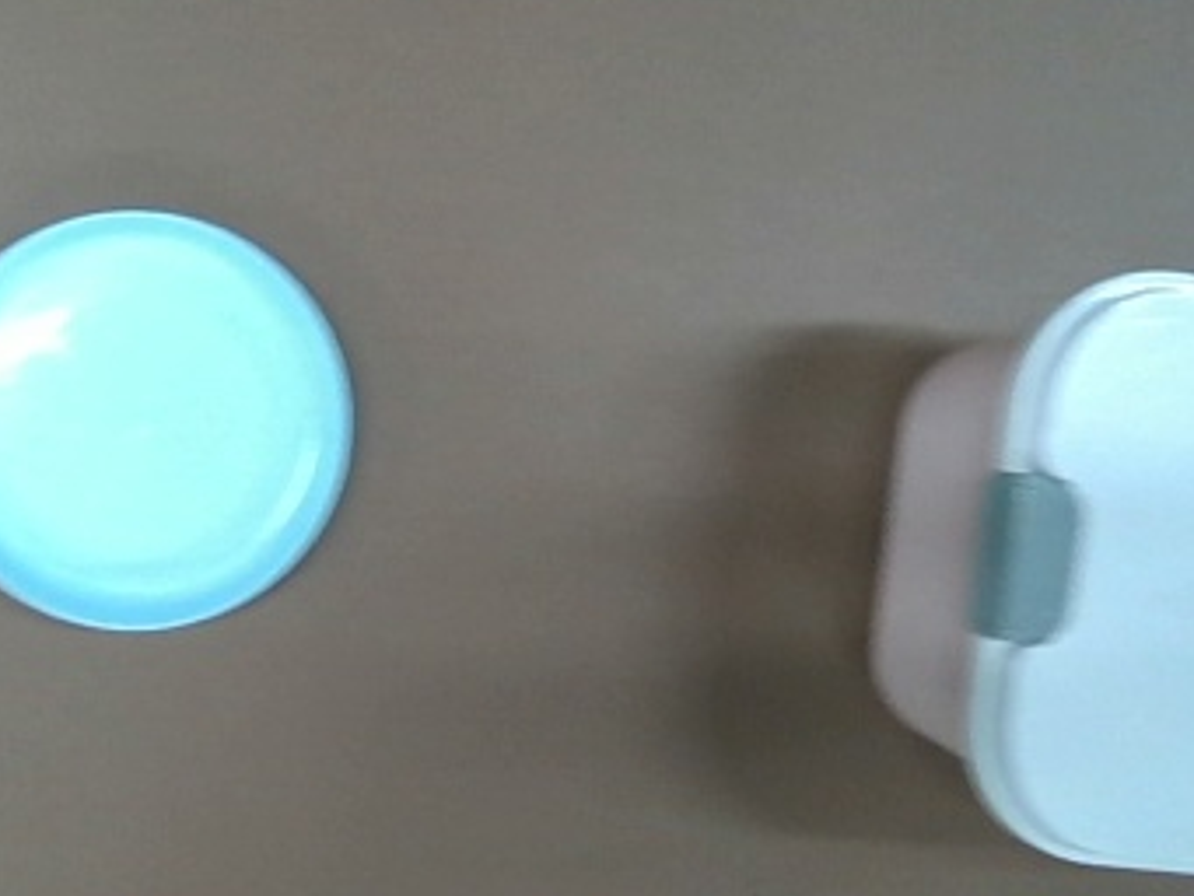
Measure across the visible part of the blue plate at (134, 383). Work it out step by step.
Physical span ≈ 18.6 cm
Edges: (134, 211), (134, 628)
Span in pixels = 628 - 211 = 417 px
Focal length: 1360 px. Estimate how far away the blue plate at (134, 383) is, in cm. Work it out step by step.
Depth = focal length * physical span / span in pixels = 1360 * 18.6 / 417 = 60.7 cm
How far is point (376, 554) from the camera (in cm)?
64.0
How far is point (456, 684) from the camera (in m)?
0.649
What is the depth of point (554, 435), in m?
0.651
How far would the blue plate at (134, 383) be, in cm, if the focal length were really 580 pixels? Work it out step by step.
Depth = focal length * physical span / span in pixels = 580 * 18.6 / 417 = 25.9 cm
